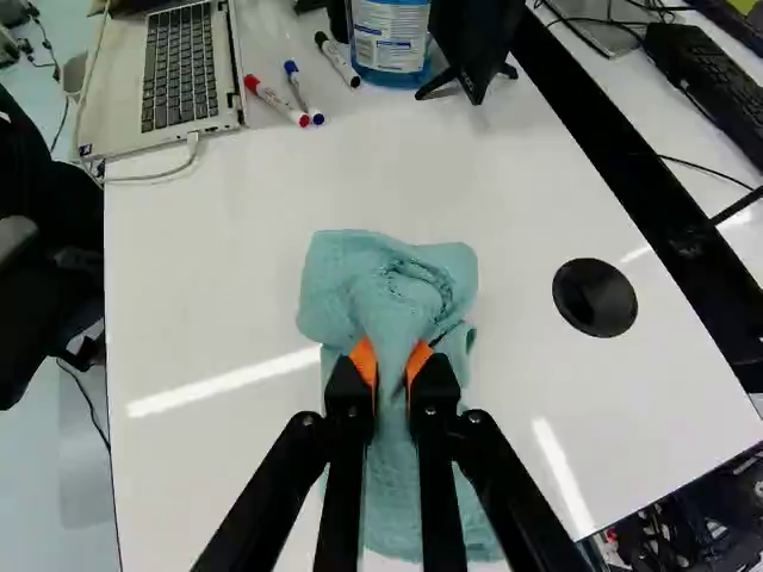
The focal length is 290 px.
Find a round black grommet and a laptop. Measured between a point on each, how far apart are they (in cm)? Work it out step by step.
Round black grommet: pixel (593, 297), depth ≈ 30.5 cm
Laptop: pixel (186, 72), depth ≈ 39.3 cm
Gap in the image plane ≈ 60.0 cm
Depth gap = 39.3 − 30.5 = 8.8 cm
Total distance = √(gap in the image plane² + depth gap²) = √(60.0² + 8.8²) = 60.6 cm
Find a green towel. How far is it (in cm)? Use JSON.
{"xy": [388, 290], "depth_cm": 15.2}
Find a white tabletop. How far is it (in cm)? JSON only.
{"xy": [215, 274], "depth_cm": 30.8}
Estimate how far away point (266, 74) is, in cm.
41.2
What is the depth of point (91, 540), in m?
0.863
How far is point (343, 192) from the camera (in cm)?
34.5
